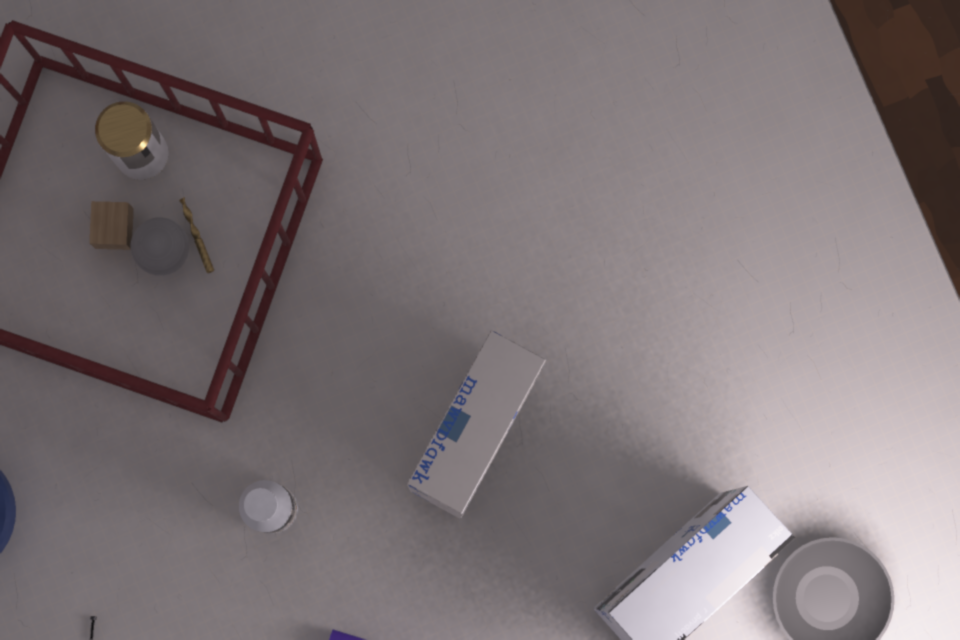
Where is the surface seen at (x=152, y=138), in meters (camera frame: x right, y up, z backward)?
(-0.307, 0.170, -2.106)

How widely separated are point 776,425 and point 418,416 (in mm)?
351

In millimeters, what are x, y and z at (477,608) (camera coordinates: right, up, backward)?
(-2, -280, -2181)

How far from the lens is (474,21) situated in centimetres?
224.3

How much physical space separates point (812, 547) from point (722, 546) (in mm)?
209

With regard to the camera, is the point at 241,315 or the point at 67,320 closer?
the point at 241,315

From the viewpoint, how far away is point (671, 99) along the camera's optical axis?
7.341ft

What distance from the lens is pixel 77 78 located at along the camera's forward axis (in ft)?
7.29

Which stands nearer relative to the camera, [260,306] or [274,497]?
[274,497]

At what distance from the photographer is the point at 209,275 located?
2.21 meters

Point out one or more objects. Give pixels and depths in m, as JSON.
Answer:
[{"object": "box", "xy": [475, 424], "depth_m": 1.982}, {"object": "can", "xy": [131, 140], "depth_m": 2.090}]

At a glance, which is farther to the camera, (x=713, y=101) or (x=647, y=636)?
(x=713, y=101)

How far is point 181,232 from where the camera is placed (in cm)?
217.5

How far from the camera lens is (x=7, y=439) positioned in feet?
7.19

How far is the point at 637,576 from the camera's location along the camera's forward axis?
6.831ft

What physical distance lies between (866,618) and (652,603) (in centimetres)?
29.9

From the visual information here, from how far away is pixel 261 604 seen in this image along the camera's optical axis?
7.146 ft

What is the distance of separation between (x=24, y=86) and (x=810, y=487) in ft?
2.85
